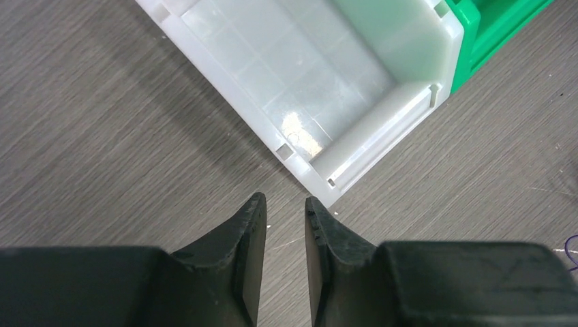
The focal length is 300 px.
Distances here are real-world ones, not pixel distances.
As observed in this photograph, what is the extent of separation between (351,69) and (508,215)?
193 millimetres

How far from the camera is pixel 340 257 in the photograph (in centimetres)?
7.0

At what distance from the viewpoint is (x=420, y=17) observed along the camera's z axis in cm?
15.9

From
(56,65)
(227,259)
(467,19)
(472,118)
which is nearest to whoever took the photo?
(227,259)

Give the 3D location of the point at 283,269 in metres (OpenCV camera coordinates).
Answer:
(-0.005, 0.086, 0.242)

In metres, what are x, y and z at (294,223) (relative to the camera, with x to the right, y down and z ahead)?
(0.004, 0.047, 0.239)

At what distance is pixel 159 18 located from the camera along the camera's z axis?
0.464ft

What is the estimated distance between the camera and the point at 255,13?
217 millimetres

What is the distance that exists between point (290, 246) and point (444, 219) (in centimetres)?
13.7

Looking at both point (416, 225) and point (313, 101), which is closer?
point (313, 101)

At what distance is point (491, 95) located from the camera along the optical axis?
246mm

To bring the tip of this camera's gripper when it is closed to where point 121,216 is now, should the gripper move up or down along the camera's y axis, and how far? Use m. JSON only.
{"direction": "down", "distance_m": 0.021}

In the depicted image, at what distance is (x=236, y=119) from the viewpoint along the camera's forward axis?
0.225 meters

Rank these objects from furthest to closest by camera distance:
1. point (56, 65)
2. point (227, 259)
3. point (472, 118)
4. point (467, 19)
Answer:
1. point (472, 118)
2. point (56, 65)
3. point (467, 19)
4. point (227, 259)

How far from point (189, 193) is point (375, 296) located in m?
0.204

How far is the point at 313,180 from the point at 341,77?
0.338ft

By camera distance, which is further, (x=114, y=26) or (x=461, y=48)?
(x=114, y=26)

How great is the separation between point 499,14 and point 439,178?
12.6cm

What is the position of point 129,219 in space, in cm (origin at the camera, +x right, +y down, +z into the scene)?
(-12.2, 4.2, 22.4)

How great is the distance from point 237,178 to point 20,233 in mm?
164

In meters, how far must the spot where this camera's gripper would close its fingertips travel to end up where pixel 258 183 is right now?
0.085

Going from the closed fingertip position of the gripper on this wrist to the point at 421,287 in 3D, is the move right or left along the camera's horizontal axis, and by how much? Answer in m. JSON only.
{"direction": "right", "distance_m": 0.017}

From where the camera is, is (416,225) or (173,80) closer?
(173,80)

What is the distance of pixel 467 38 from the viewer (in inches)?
6.43

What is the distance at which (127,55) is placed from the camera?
21.0 cm

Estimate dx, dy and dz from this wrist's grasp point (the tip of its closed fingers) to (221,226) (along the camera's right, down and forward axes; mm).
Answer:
(-21, 3, -48)

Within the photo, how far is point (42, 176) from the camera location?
8.39 inches
